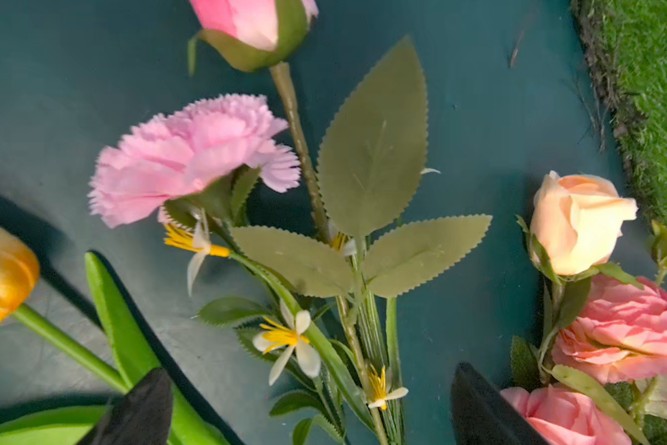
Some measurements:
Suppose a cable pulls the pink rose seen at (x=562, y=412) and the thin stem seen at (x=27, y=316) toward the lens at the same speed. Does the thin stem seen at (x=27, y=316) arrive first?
Yes

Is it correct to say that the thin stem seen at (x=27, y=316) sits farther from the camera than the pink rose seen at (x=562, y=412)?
No

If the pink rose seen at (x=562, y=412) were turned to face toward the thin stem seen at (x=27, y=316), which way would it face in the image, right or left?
Left

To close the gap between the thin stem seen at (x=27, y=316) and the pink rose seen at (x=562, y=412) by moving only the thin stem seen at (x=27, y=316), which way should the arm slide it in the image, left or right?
Right

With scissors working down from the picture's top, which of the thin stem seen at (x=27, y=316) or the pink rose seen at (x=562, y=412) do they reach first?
The thin stem

